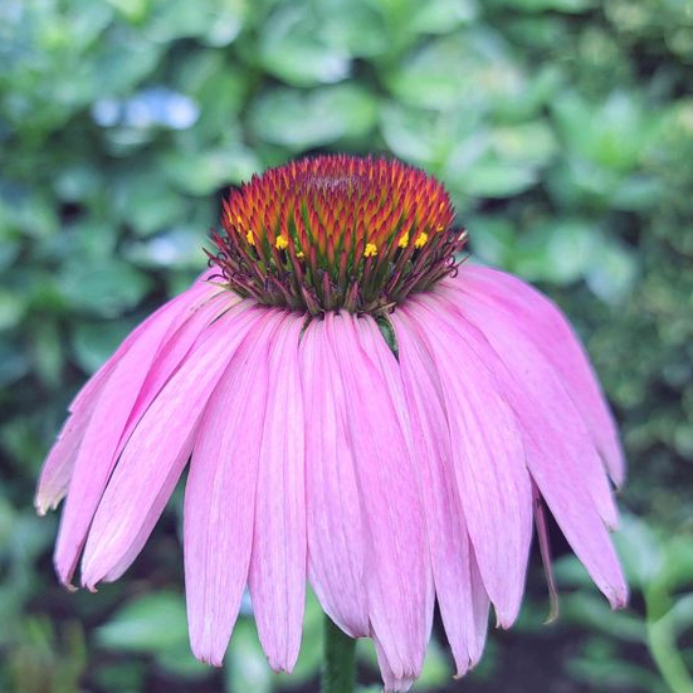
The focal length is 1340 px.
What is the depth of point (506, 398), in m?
0.170
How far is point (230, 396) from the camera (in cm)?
16.9
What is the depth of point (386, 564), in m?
0.158
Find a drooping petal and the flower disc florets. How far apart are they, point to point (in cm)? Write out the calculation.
Drooping petal: at (385, 494), depth ≈ 15.9 cm
Flower disc florets: at (337, 234), depth ≈ 17.8 cm
Offset in the image plane ≈ 3.4 cm
Depth offset = 17.8 - 15.9 = 1.9 cm
Straight-line distance = √(offset in the image plane² + depth offset²) = √(3.4² + 1.9²) = 3.9 cm
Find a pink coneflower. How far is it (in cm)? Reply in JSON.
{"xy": [345, 428], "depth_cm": 16.3}
